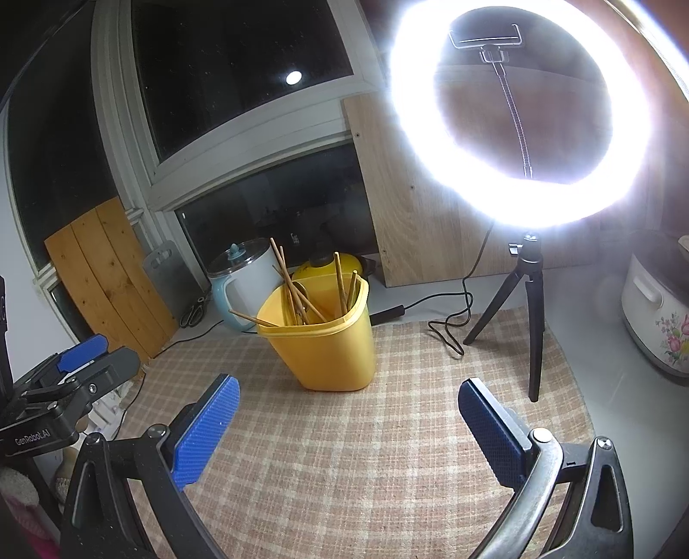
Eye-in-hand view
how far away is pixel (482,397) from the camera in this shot 86 millimetres
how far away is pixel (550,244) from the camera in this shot 445 millimetres
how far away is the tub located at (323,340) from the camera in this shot 304 millimetres
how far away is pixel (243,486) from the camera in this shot 274 millimetres
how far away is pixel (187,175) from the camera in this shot 550 millimetres
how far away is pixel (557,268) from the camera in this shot 465 millimetres
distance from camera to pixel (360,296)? 322 millimetres
